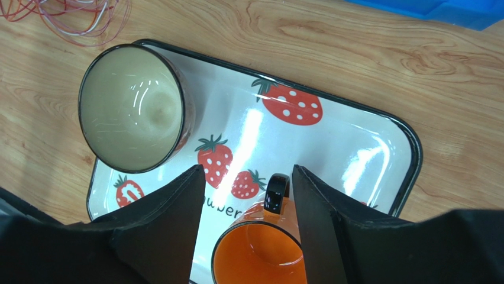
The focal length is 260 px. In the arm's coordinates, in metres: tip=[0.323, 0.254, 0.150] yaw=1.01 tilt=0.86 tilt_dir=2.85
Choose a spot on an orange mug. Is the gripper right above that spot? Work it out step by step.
Orange mug: pixel (258, 252)
Spot straight below the gripper: (285, 149)
Offset right in the picture ≈ -0.027 m
Offset up in the picture ≈ -0.115 m
Picture right, in the arm's axes = (cos(yaw), sin(yaw)) = (cos(1.01), sin(1.01)) = (0.532, 0.847)
Picture up, in the arm's axes = (-sin(yaw), cos(yaw)) = (-0.847, 0.532)
Move = offset right · picture right + offset up · picture up = -0.027 · (0.532, 0.847) + (-0.115) · (-0.847, 0.532) = (0.083, -0.084) m
New position = tip + move = (0.323, 0.254) + (0.083, -0.084) = (0.406, 0.170) m
Distance to move = √(0.083² + (-0.084)²) = 0.118 m
Lined up (within 0.02 m)? 0.118 ≥ 0.02, so no
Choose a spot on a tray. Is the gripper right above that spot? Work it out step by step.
Tray: pixel (322, 132)
Spot straight below the gripper: (285, 149)
Offset right in the picture ≈ 0.039 m
Offset up in the picture ≈ 0.019 m
Picture right, in the arm's axes = (cos(yaw), sin(yaw)) = (cos(1.01), sin(1.01)) = (0.532, 0.847)
Picture up, in the arm's axes = (-sin(yaw), cos(yaw)) = (-0.847, 0.532)
Move = offset right · picture right + offset up · picture up = 0.039 · (0.532, 0.847) + 0.019 · (-0.847, 0.532) = (0.005, 0.043) m
New position = tip + move = (0.323, 0.254) + (0.005, 0.043) = (0.328, 0.297) m
Distance to move = √(0.005² + 0.043²) = 0.043 m
Lined up (within 0.02 m)? 0.043 ≥ 0.02, so no
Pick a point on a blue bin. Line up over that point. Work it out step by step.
Blue bin: pixel (473, 14)
Spot straight below the gripper: (285, 149)
Offset right in the picture ≈ 0.146 m
Offset up in the picture ≈ 0.107 m
Picture right, in the arm's axes = (cos(yaw), sin(yaw)) = (cos(1.01), sin(1.01)) = (0.532, 0.847)
Picture up, in the arm's axes = (-sin(yaw), cos(yaw)) = (-0.847, 0.532)
Move = offset right · picture right + offset up · picture up = 0.146 · (0.532, 0.847) + 0.107 · (-0.847, 0.532) = (-0.013, 0.181) m
New position = tip + move = (0.323, 0.254) + (-0.013, 0.181) = (0.310, 0.435) m
Distance to move = √((-0.013)² + 0.181²) = 0.181 m
Lined up before the move (within 0.02 m)? 0.181 ≥ 0.02, so no
